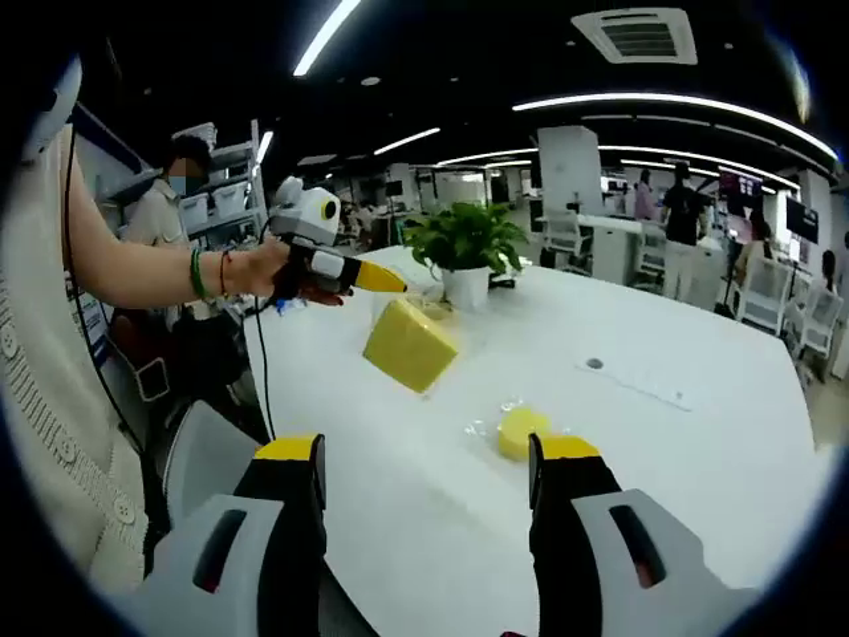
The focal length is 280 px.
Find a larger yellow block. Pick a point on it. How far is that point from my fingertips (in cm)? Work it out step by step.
Where the fingertips would meet: pixel (449, 427), depth ≈ 12.8 cm
Larger yellow block: pixel (410, 344), depth ≈ 27.6 cm
Forward = object depth - fingertip depth = 27.6 - 12.8 = 14.8 cm
Right of the fingertips ≈ -2.7 cm
Down from the fingertips ≈ -2.5 cm
Straight-line distance = √(forward² + right² + down²) = √(14.8² + (-2.7)² + (-2.5)²) = 15.3 cm
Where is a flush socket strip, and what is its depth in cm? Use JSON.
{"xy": [638, 380], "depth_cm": 44.5}
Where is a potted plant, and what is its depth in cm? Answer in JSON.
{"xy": [466, 247], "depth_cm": 71.8}
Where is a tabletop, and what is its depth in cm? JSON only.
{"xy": [663, 319], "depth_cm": 64.0}
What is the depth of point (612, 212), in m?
4.325
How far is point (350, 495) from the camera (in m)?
0.322
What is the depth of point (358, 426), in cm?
45.3
